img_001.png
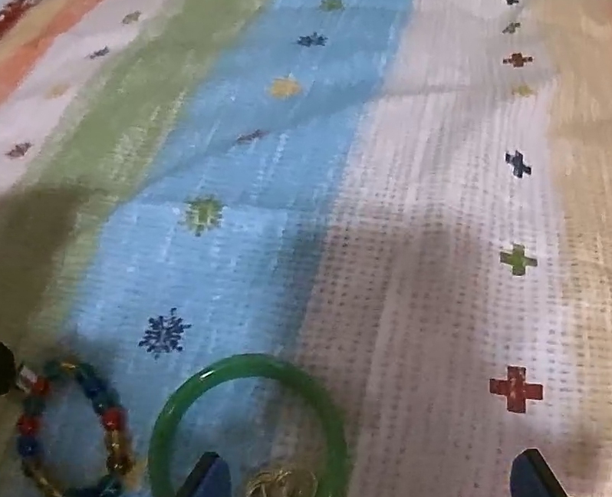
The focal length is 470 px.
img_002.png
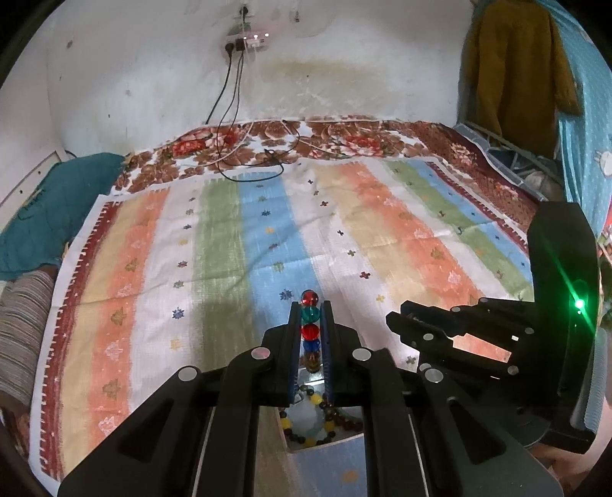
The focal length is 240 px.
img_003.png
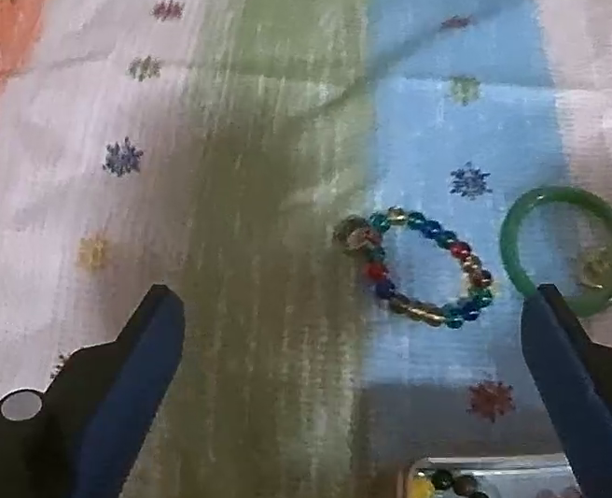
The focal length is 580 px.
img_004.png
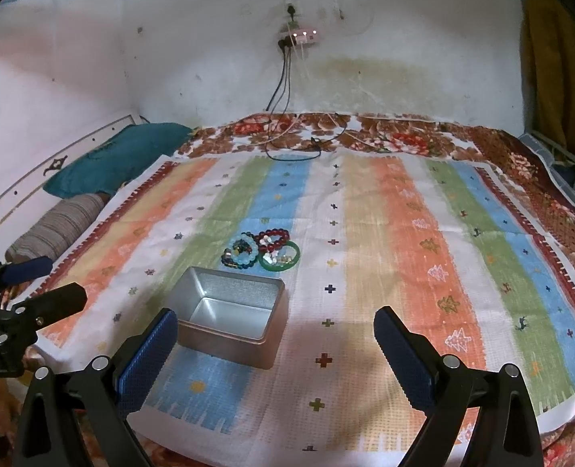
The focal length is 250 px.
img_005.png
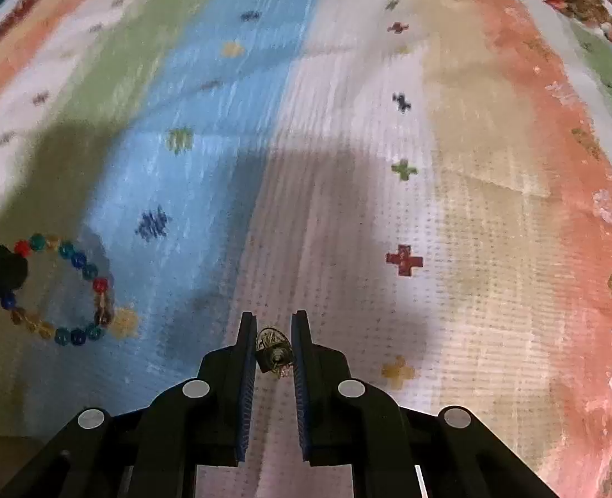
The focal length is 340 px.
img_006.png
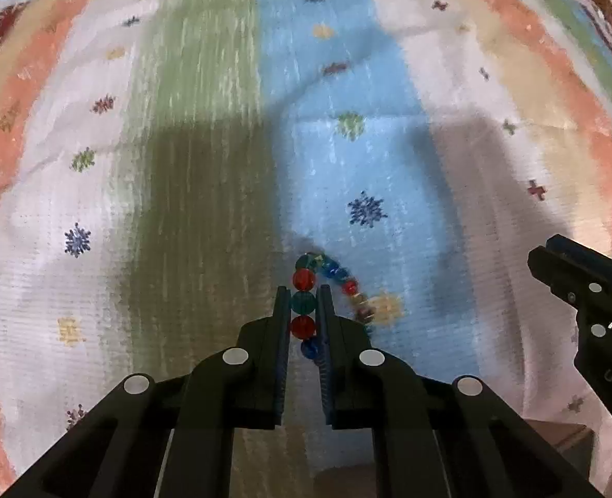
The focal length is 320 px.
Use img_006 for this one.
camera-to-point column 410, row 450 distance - 1.9 inches.
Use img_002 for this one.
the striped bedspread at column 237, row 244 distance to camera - 17.9 inches.
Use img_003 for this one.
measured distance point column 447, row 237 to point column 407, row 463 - 4.5 inches.
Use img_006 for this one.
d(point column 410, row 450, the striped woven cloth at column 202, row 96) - 9.1 inches.
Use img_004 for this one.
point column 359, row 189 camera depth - 23.3 inches.
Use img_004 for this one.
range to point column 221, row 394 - 9.1 inches.
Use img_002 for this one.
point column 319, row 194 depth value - 23.3 inches.
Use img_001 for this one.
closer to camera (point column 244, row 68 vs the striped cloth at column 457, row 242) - The striped cloth at column 457, row 242.
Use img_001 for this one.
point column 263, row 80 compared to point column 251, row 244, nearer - Point column 251, row 244.
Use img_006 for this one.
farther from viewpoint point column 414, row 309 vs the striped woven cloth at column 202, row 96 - The striped woven cloth at column 202, row 96.
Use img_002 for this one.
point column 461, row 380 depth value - 3.6 inches.
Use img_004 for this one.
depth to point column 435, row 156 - 29.4 inches.
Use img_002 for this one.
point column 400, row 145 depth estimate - 33.9 inches.
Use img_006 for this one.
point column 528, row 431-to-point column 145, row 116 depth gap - 5.8 inches.
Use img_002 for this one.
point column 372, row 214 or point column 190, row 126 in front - Point column 372, row 214.
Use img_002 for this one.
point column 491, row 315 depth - 5.0 inches.
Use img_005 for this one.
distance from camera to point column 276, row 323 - 6.3 inches.
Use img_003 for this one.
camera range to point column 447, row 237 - 11.1 inches.
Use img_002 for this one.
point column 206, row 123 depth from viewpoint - 31.2 inches.
